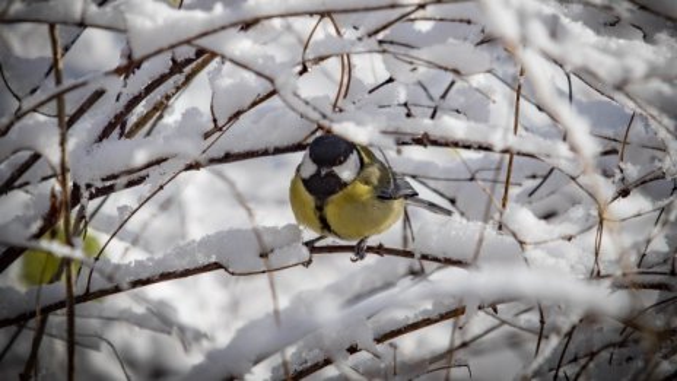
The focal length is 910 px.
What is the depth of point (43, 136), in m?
0.402
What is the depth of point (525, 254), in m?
0.450
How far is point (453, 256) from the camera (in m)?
0.458
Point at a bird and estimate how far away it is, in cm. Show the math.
Position in the image: (349, 193)
Edge pixels: (295, 174), (450, 213)
Size in pixels = sqrt((450 - 295)^2 + (213 - 174)^2) = 160 px
True size ≈ 10.2 cm
Depth = focal length * true size / size in pixels = 910 * 10.2 / 160 = 58.0 cm
